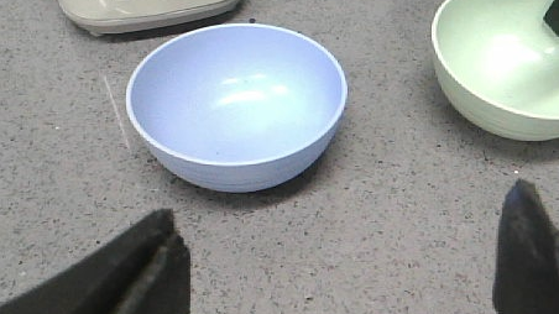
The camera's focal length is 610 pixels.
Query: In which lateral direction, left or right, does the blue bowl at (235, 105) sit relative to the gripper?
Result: left
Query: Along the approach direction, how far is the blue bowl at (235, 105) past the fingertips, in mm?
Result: around 310 mm
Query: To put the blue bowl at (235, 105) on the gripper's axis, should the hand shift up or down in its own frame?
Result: down
